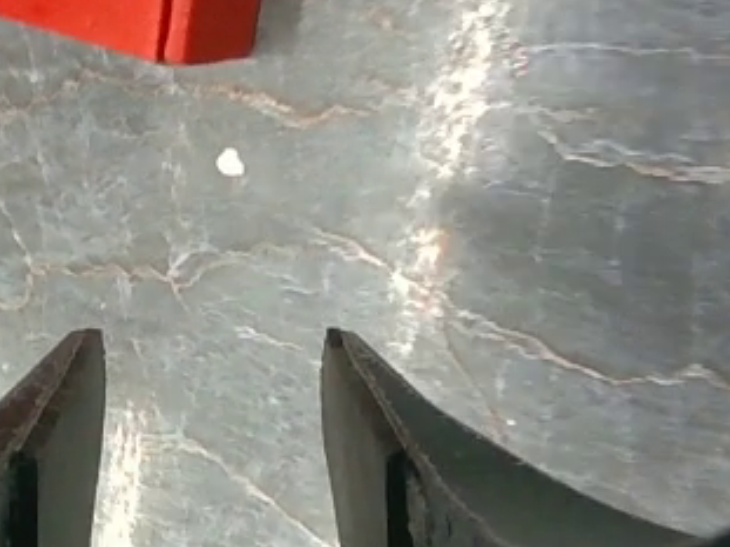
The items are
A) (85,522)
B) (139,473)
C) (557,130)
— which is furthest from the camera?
(139,473)

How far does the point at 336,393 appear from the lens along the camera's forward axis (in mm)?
137

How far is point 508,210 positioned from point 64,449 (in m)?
0.10

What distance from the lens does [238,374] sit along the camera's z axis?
22.2cm

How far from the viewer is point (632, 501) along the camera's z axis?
184mm

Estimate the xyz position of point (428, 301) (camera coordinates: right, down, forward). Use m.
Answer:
(0.012, 0.006, 0.193)

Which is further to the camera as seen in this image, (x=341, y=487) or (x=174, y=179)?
(x=174, y=179)

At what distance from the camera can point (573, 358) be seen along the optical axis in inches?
7.17

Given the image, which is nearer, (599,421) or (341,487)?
(341,487)

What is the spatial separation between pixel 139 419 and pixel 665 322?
13.6 centimetres

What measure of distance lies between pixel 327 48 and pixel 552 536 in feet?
0.44

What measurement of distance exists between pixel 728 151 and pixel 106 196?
143mm

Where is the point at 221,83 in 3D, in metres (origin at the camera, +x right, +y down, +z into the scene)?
(-0.032, -0.043, 0.204)

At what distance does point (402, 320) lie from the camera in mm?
197

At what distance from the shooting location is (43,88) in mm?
230

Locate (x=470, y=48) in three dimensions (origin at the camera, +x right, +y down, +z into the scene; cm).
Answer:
(1.9, -4.2, 17.6)

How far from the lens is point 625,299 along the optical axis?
0.573 ft

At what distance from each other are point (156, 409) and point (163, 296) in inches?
1.26

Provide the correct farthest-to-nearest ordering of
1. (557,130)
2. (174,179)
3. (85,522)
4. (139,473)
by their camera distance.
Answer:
(139,473)
(174,179)
(557,130)
(85,522)

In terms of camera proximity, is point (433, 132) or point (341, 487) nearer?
point (341, 487)

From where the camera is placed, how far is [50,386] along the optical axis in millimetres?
113

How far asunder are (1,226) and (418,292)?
0.424ft

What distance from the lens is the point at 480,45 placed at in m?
0.17
